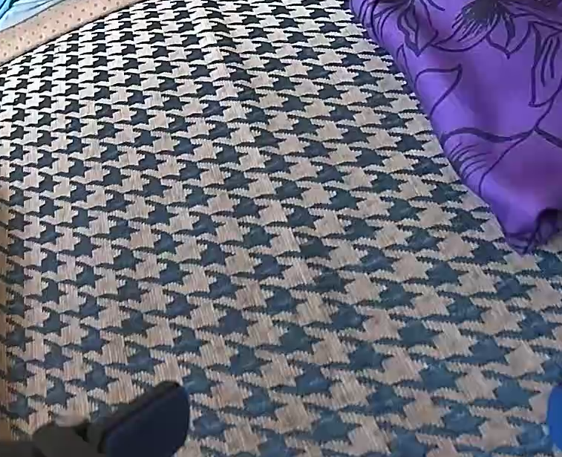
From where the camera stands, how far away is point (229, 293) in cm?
27.0

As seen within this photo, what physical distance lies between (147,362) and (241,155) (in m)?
0.135

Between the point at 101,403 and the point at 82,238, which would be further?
the point at 82,238

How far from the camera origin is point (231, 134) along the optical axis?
339mm

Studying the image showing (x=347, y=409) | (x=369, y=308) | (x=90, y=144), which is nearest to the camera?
(x=347, y=409)

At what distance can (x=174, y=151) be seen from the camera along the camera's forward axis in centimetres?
34.1

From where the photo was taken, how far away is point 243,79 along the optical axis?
36.7 centimetres

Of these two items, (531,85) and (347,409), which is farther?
(531,85)

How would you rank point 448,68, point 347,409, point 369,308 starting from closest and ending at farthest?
point 347,409 < point 369,308 < point 448,68

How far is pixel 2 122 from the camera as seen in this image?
39.9cm

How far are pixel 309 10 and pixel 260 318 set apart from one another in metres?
0.262

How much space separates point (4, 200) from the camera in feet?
1.139

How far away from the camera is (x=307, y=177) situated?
30.8 cm

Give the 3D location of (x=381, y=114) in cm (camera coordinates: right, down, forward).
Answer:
(6.1, -7.0, 33.0)

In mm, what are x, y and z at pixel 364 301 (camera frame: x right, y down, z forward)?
(38, 33, 250)

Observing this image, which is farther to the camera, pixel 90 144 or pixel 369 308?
pixel 90 144

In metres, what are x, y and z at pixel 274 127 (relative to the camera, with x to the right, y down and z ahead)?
(-0.005, -0.062, 0.338)

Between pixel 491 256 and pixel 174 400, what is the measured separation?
179mm

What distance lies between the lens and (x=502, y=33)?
281 millimetres

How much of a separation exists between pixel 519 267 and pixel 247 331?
5.16 inches

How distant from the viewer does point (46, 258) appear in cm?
31.0

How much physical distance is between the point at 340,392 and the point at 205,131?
192mm

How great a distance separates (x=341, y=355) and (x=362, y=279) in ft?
0.132
